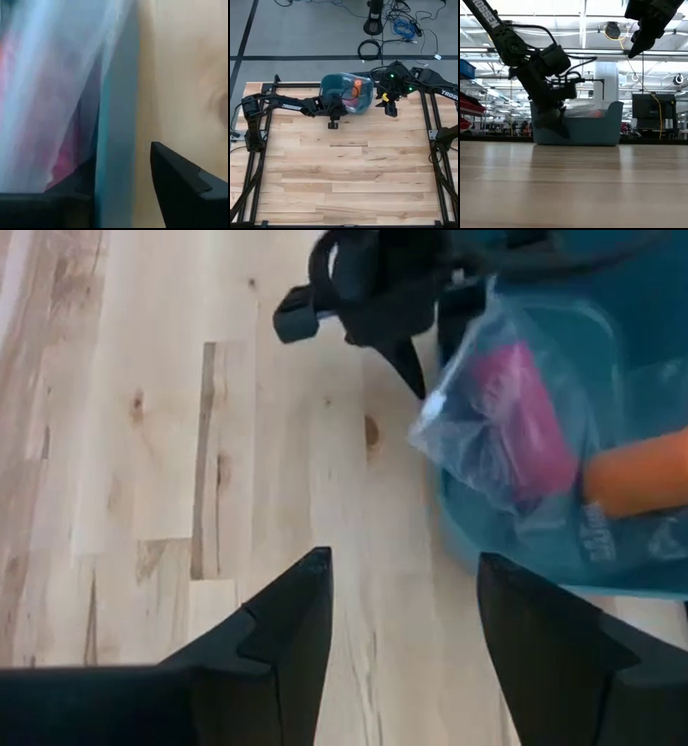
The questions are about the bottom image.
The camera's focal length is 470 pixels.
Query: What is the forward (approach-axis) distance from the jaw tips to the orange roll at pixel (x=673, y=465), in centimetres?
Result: 16.9
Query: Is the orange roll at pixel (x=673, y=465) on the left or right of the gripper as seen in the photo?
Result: right
